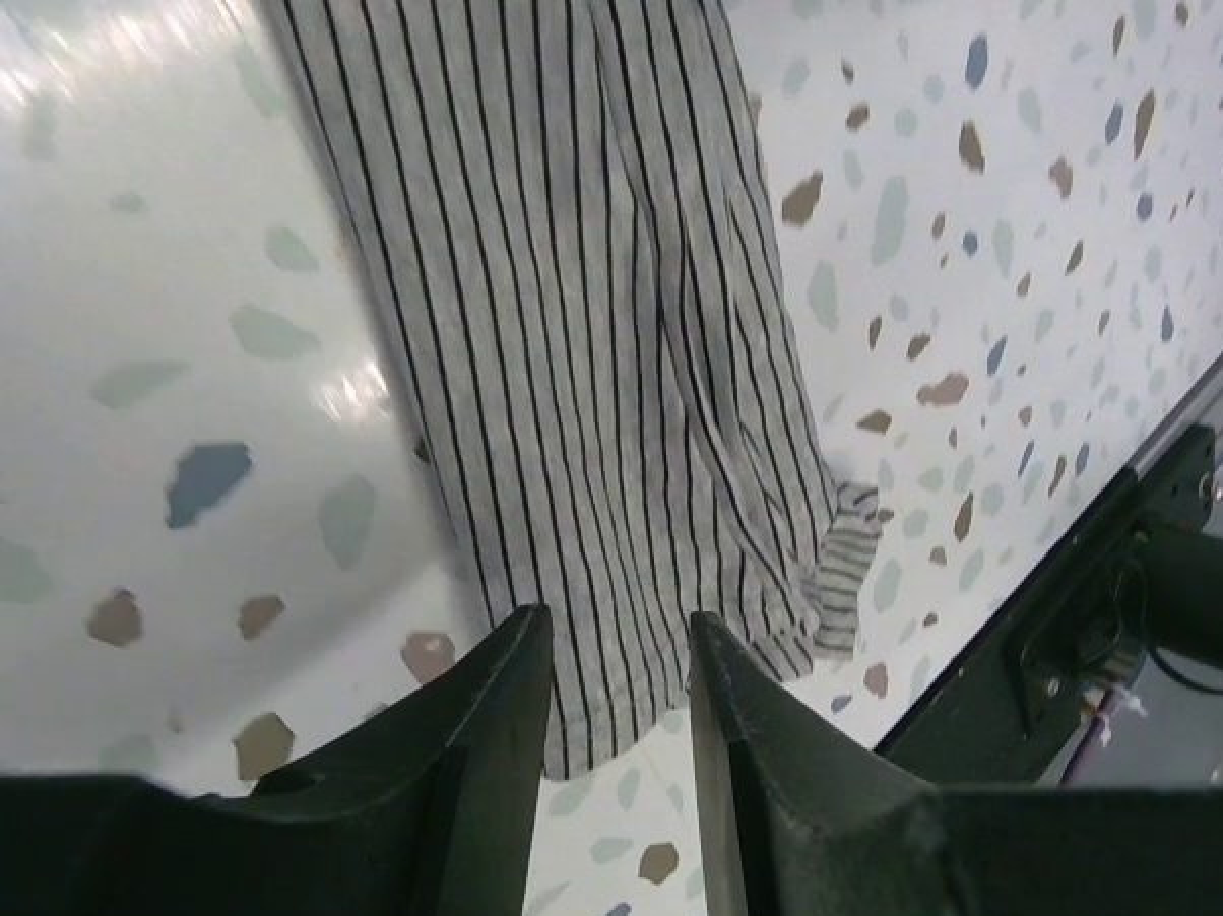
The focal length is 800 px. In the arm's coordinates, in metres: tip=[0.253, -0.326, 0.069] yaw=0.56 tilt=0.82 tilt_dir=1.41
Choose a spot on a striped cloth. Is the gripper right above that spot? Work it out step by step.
Striped cloth: pixel (549, 163)
Going straight down, the gripper lands at: (494, 547)
Offset right in the picture ≈ 0.016 m
Offset up in the picture ≈ 0.087 m
Picture right, in the arm's axes = (cos(yaw), sin(yaw)) = (cos(0.56), sin(0.56)) = (0.847, 0.531)
Picture up, in the arm's axes = (-sin(yaw), cos(yaw)) = (-0.531, 0.847)
Move = offset right * picture right + offset up * picture up = 0.016 * (0.847, 0.531) + 0.087 * (-0.531, 0.847) = (-0.033, 0.082) m
Target = tip + move = (0.253, -0.326) + (-0.033, 0.082) = (0.220, -0.244) m
Distance to move = sqrt((-0.033)^2 + 0.082^2) = 0.088 m
Lined up (within 0.02 m)? 0.088 >= 0.02, so no
